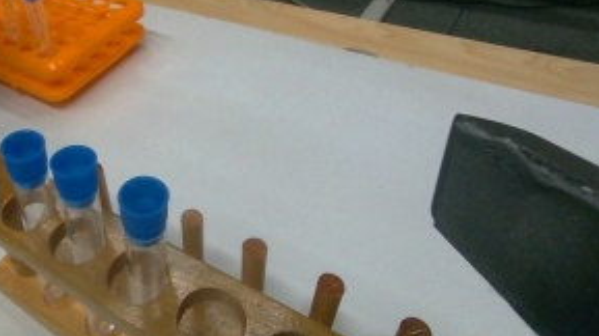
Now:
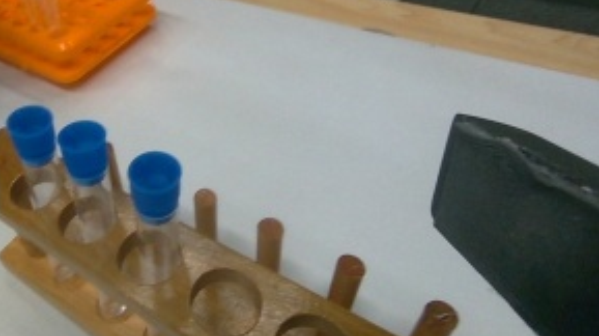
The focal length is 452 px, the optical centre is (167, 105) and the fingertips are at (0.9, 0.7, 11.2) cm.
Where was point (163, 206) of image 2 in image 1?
[152, 229]
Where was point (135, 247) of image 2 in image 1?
[124, 267]
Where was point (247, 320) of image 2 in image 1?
out of view
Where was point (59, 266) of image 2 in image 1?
[48, 285]
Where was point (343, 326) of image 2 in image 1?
out of view
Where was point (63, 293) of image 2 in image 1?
[52, 312]
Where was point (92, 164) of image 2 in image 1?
[82, 186]
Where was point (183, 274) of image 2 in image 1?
[171, 294]
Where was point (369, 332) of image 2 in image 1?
out of view
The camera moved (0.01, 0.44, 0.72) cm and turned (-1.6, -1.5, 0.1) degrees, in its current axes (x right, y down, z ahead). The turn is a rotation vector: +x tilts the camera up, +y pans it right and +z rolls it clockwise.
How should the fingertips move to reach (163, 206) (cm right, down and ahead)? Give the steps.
In image 1: (152, 229)
Lens distortion: small
With the camera's turn undone = (152, 229) rotated by (1.6, 1.5, -0.1) degrees = (164, 215)
Parallax in y = 215 - 206 = 9 px, too small to triangulate
Estimated depth ≈ 13.3 cm
Right of the camera = (x - centre x) · depth / focal length = (163 - 167) · 13.3 / 452 = -0.1 cm
Down from the camera = (y - centre y) · depth / focal length = (206 - 105) · 13.3 / 452 = 3.0 cm
From the fingertips = (right, down, depth) - fingertips = (-0.1, 3.0, 13.3) - (0.9, 0.7, 11.2) = (-1.0, 2.3, 2.1) cm
Between the fingers? no
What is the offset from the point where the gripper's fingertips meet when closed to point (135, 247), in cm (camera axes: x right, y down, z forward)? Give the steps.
In image 1: (124, 267)
Lens distortion: small
With the camera's turn undone = (124, 267) rotated by (1.6, 1.5, -0.1) degrees = (137, 253)
Parallax in y = 253 - 247 = 6 px, too small to triangulate
Estimated depth ≈ 16.9 cm
Right of the camera = (x - centre x) · depth / focal length = (135 - 167) · 16.9 / 452 = -1.2 cm
Down from the camera = (y - centre y) · depth / focal length = (247 - 105) · 16.9 / 452 = 5.3 cm
From the fingertips = (right, down, depth) - fingertips = (-1.2, 5.3, 16.9) - (0.9, 0.7, 11.2) = (-2.1, 4.6, 5.7) cm
Between the fingers? no
